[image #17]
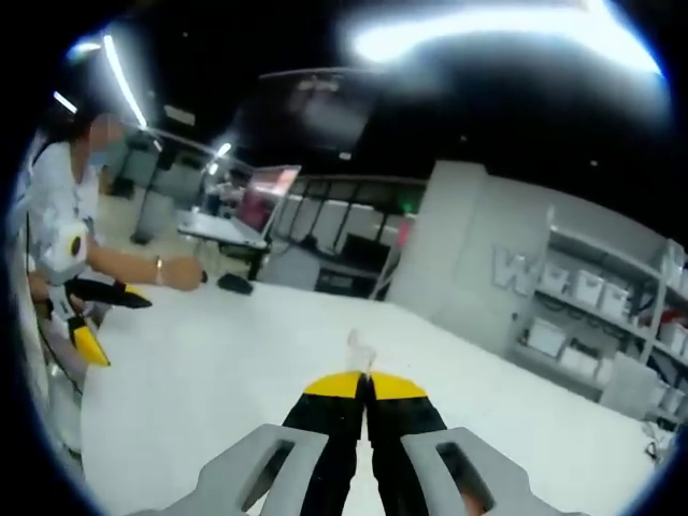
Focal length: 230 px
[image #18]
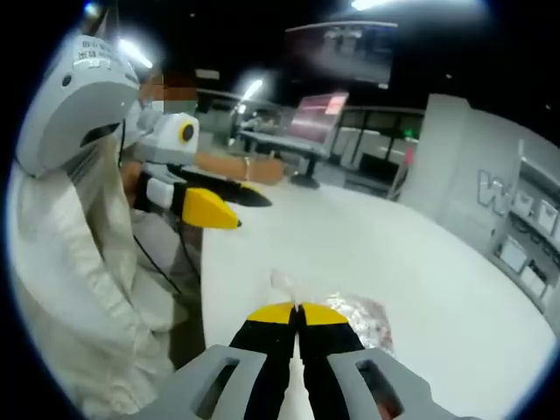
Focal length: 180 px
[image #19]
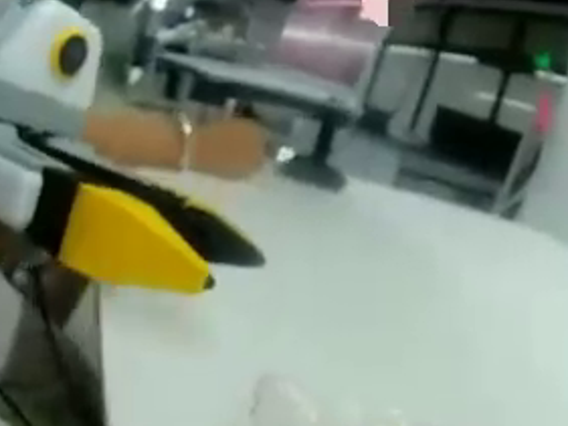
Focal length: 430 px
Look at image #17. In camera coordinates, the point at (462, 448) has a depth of 0.05 metres.
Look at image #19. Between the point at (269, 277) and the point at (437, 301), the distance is 0.16 metres.
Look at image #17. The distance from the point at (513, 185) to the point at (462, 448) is 3.29 metres.
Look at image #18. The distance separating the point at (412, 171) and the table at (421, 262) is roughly 2.70 metres.
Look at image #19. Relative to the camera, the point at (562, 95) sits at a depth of 2.41 metres.
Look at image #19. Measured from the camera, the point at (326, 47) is 0.75 metres away.
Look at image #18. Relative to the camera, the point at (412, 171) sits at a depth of 2.35 metres.
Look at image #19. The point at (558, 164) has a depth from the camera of 2.42 metres.
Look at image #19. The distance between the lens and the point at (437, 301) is 0.36 metres.
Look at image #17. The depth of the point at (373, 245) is 3.15 metres.
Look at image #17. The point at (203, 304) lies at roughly 0.39 metres from the camera.
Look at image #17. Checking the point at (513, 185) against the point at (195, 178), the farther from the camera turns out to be the point at (195, 178).
